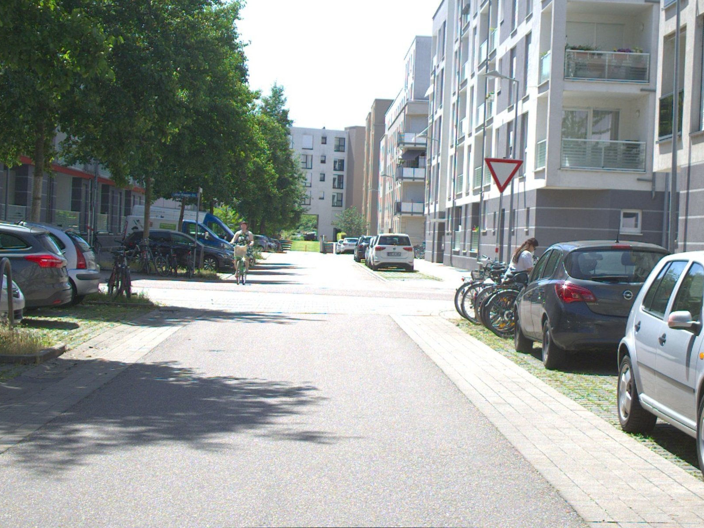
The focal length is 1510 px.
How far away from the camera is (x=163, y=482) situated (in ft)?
29.5

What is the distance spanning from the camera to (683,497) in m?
8.80

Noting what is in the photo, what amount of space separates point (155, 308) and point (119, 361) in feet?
34.2

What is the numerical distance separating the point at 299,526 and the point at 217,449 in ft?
9.12

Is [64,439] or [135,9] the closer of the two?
[64,439]

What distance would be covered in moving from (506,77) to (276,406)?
175 ft

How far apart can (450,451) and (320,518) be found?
2.62 meters

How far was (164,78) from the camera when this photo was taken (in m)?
29.5

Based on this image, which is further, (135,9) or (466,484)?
(135,9)

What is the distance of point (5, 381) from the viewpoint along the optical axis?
14.7m

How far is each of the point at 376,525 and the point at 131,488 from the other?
167 centimetres

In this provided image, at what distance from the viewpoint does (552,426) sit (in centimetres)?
1204

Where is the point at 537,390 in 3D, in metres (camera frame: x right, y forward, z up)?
(1.82, 14.77, -1.22)

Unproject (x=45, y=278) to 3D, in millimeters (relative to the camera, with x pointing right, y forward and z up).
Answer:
(-4522, 22206, -211)

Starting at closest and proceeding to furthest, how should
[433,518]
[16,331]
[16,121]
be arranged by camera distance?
[433,518] < [16,331] < [16,121]

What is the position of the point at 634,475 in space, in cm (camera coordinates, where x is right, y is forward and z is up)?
(181, 966, -134)

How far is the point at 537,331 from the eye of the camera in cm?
1941

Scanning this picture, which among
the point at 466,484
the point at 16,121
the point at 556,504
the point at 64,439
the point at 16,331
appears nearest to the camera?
the point at 556,504

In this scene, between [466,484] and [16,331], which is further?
[16,331]

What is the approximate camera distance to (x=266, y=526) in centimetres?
765

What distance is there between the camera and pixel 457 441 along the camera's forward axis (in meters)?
10.9

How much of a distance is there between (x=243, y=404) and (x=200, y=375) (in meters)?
2.66

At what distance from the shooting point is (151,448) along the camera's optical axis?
10.3 metres
